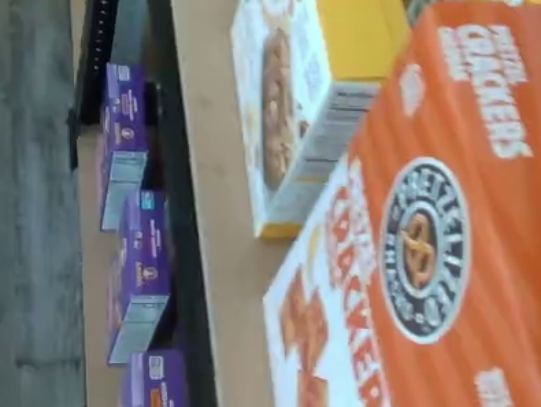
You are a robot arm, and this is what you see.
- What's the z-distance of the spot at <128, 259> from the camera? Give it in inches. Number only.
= 37.2
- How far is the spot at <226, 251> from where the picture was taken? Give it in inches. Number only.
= 17.2
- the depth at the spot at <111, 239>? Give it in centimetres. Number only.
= 117.5
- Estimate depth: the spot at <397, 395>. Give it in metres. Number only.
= 0.262
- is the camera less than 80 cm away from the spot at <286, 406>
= Yes
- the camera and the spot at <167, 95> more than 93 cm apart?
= No
